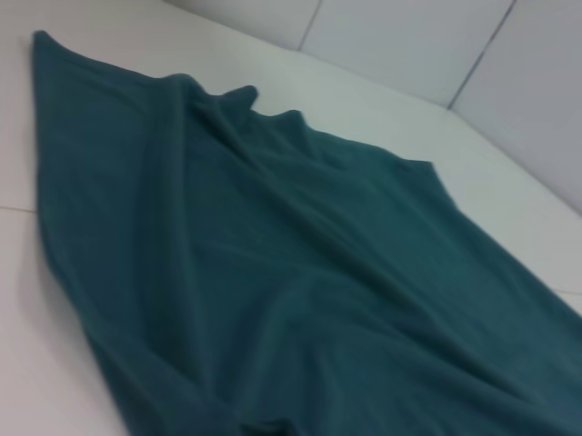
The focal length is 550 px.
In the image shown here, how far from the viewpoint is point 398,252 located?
1.568 feet

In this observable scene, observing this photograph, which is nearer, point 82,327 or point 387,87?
point 82,327

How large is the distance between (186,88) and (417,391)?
1.122ft

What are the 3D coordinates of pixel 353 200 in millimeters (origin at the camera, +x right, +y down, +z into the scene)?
(65, -20, 523)

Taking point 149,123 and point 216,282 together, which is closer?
point 216,282

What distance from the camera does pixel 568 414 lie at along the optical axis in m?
0.378

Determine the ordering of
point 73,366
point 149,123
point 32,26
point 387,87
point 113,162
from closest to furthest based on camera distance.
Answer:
point 73,366 < point 113,162 < point 149,123 < point 32,26 < point 387,87

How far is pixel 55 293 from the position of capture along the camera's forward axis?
26.8 cm

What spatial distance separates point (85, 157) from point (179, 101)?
133 millimetres

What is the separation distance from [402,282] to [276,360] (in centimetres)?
16.9

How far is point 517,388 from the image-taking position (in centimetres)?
36.1

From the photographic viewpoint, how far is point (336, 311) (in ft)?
1.163

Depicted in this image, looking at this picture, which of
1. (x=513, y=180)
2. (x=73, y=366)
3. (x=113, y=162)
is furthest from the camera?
(x=513, y=180)

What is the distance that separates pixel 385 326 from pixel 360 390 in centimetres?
6.9

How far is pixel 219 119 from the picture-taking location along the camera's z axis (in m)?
0.503

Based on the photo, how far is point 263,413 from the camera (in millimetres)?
261

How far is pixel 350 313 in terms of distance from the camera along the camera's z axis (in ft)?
1.178

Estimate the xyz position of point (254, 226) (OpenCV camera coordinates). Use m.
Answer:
(-0.022, 0.004, 0.401)

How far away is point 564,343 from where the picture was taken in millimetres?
468

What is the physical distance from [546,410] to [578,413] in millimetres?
47

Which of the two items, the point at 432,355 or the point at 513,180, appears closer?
the point at 432,355

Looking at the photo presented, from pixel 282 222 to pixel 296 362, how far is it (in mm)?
145

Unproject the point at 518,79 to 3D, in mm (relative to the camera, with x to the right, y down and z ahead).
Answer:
(437, -267, 1046)
